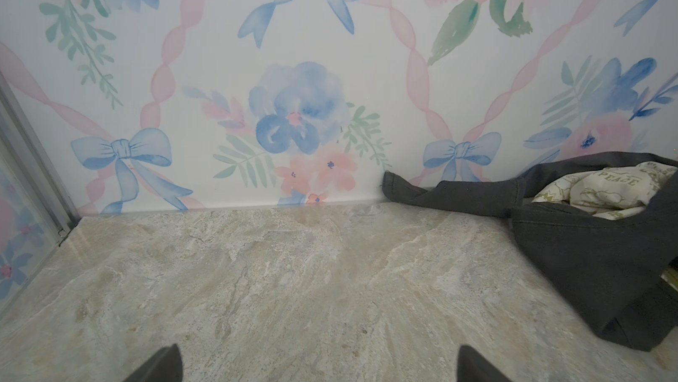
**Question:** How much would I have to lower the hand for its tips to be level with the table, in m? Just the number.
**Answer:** 0.207

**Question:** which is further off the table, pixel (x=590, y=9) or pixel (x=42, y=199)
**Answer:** pixel (x=590, y=9)

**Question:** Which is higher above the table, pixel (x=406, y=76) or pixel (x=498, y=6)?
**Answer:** pixel (x=498, y=6)

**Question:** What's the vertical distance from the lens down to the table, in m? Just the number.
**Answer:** 0.303

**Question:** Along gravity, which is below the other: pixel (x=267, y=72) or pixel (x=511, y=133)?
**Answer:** pixel (x=511, y=133)

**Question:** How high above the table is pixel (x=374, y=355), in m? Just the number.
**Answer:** 0.000

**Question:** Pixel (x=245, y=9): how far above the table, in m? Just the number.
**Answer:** 0.270

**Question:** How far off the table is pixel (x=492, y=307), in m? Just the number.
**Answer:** 0.000

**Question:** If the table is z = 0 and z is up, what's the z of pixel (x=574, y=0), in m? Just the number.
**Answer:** 0.288

